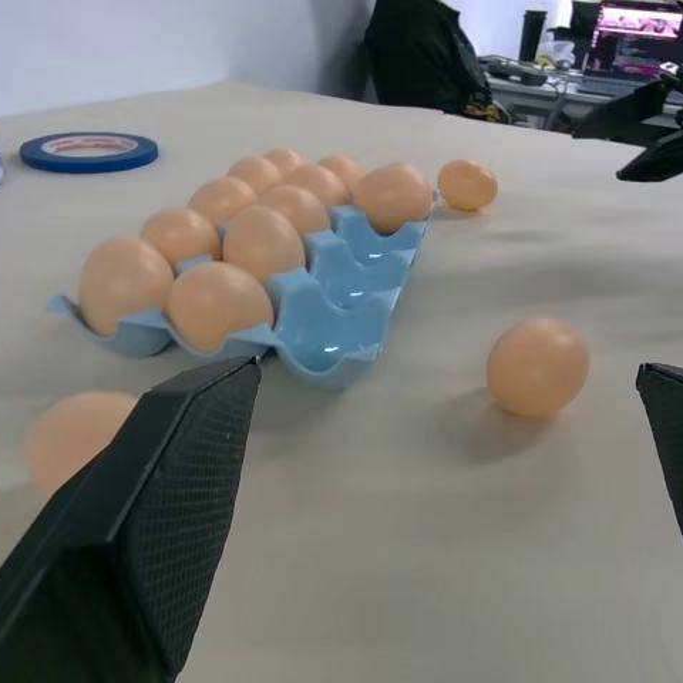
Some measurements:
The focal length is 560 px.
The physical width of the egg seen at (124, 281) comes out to 4.0 cm.
